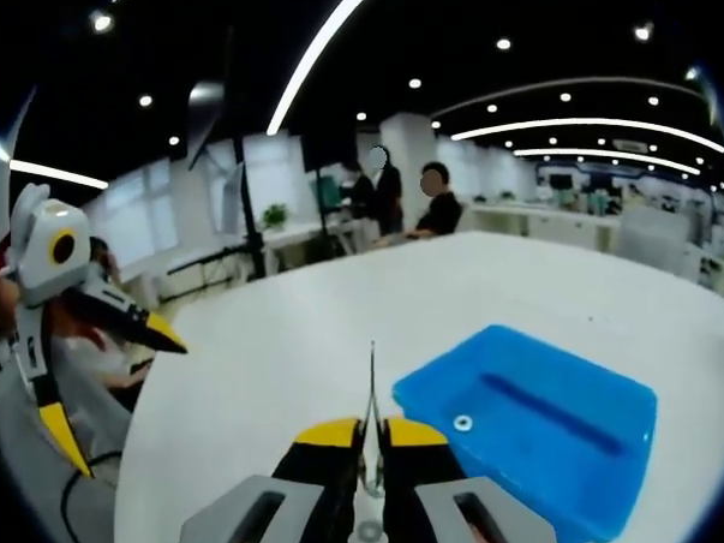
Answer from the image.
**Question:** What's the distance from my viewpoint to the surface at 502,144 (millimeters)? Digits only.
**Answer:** 4112

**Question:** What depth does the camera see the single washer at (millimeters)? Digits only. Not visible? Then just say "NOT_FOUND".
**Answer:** 162

